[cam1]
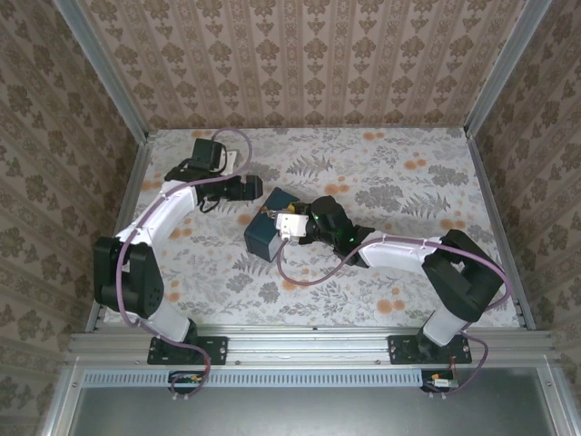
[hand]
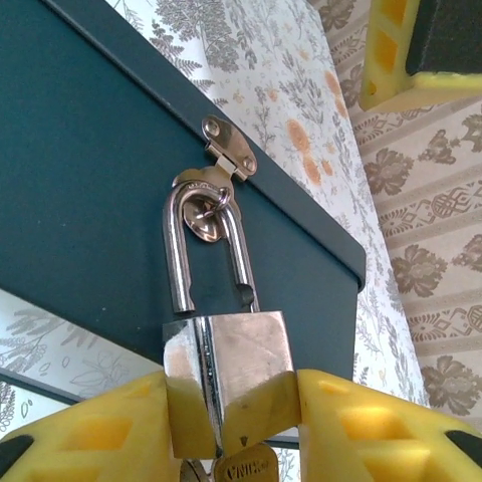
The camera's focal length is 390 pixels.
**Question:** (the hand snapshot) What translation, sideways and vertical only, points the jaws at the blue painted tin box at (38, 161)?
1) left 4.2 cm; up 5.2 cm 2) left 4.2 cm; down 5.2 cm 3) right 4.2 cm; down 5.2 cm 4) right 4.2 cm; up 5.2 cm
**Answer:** 1

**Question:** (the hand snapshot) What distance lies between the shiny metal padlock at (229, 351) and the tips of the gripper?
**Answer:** 1.5 cm.

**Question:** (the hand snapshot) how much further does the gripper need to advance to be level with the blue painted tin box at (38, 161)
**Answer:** 1.3 cm.

